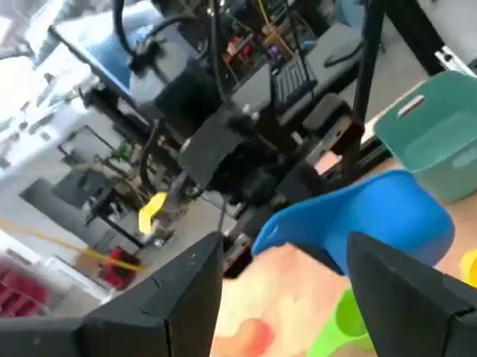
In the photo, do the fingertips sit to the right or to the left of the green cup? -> left
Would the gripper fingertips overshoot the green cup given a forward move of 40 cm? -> yes
